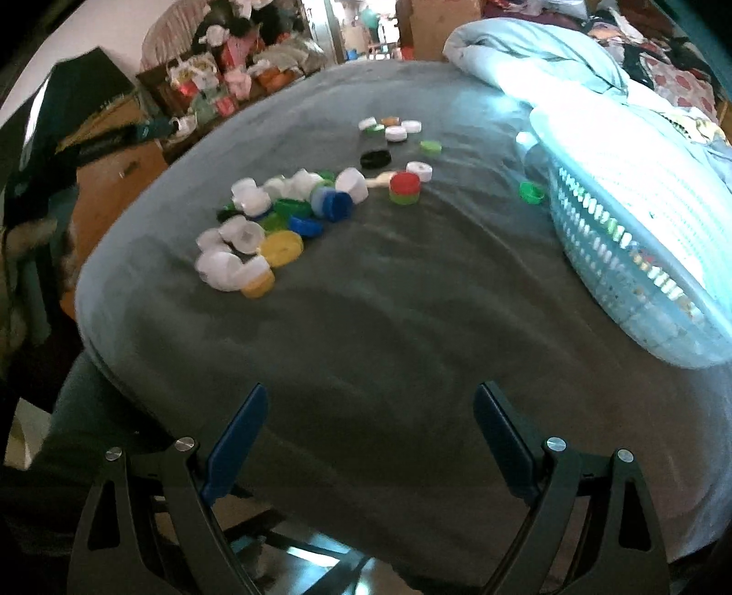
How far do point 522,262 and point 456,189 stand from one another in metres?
0.118

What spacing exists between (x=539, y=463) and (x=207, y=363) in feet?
0.696

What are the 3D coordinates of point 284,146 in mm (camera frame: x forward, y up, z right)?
(400, 271, -137)

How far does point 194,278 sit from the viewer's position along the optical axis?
0.240 metres

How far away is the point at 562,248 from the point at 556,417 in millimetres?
161

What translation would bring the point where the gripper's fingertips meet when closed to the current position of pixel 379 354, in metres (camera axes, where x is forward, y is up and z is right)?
(0.053, 0.006, 0.008)

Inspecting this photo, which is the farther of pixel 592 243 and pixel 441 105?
pixel 441 105

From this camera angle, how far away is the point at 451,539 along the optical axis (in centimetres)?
11.5

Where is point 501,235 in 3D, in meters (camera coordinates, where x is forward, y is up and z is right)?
(0.232, 0.067, 0.124)

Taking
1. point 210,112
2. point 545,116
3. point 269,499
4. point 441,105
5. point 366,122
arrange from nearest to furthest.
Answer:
point 269,499
point 545,116
point 366,122
point 441,105
point 210,112

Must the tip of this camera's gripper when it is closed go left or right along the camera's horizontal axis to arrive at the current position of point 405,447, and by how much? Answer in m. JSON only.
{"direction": "right", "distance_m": 0.021}

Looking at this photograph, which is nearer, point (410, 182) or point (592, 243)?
point (592, 243)

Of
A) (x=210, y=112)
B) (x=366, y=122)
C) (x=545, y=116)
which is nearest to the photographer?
(x=545, y=116)

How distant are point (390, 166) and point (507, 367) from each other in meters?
0.266

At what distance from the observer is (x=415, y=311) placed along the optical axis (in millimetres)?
197

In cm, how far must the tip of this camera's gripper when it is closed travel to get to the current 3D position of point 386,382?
4.5

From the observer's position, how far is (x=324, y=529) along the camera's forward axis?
0.418 ft

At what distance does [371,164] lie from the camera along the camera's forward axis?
0.310 m

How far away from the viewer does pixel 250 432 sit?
88mm

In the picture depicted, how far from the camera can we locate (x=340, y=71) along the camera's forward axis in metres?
0.789

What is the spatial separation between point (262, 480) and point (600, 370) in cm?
24.7

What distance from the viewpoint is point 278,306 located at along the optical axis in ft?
0.677

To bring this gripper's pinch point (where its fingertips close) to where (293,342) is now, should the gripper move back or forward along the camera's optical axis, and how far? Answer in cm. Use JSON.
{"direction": "forward", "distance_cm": 6.1}

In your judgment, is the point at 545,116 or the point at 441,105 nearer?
the point at 545,116

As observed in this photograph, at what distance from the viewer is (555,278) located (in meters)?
0.201

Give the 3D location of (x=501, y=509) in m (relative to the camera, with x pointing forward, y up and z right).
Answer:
(0.120, -0.117, 0.079)

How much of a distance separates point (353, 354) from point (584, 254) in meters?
0.194
